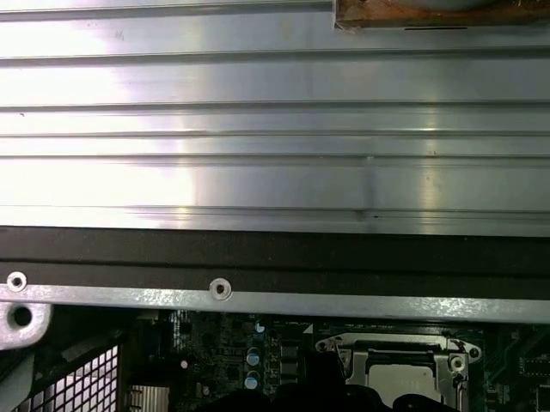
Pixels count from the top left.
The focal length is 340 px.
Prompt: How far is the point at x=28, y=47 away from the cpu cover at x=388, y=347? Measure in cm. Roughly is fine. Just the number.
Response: 35

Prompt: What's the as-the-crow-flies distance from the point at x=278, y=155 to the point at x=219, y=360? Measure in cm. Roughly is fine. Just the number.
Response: 15

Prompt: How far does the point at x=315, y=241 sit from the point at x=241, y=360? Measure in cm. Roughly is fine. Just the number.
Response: 18

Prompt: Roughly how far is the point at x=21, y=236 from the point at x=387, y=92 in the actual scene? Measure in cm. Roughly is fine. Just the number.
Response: 24

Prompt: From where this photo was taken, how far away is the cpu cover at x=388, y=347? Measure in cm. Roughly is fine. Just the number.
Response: 21

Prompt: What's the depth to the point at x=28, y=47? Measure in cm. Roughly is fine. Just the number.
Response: 27

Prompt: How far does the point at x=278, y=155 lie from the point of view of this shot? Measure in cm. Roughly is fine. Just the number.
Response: 26

